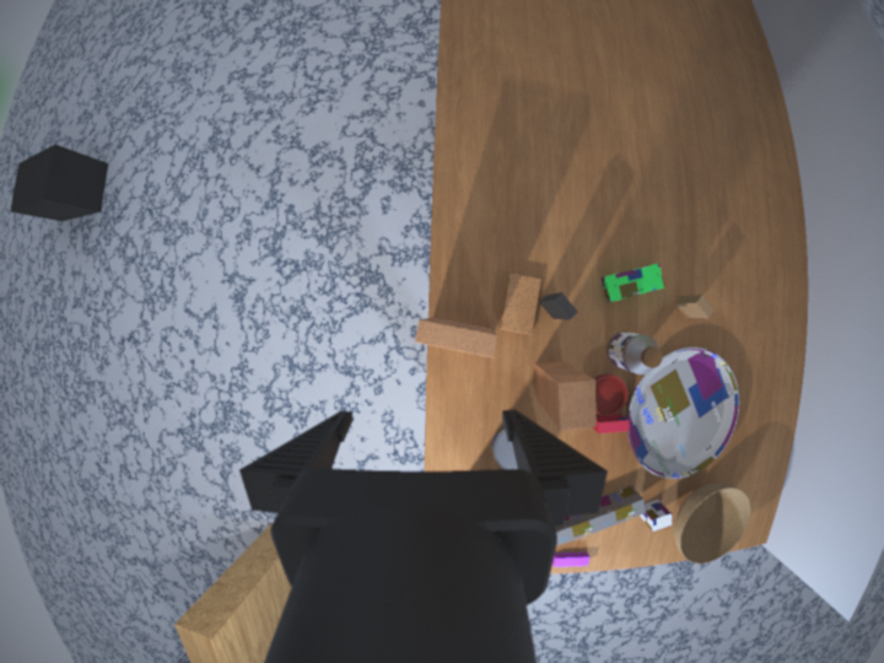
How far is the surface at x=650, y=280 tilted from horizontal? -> 0°
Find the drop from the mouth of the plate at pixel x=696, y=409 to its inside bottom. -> 21 mm
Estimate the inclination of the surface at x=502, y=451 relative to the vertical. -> 89°
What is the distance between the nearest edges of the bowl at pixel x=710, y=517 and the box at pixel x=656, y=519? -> 13 mm
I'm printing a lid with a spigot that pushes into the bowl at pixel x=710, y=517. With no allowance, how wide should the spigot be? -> 160 mm
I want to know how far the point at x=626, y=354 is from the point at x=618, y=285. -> 127 mm
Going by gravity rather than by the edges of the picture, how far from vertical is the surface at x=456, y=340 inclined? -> 90°
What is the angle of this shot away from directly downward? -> 5°
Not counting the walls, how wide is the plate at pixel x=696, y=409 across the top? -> 237 mm
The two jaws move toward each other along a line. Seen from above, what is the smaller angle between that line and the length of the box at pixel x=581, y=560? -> 4°
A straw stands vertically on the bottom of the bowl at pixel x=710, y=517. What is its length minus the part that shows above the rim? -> 77 mm
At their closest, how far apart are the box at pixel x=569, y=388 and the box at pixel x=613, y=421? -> 65 mm
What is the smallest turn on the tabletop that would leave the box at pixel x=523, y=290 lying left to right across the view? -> 80°
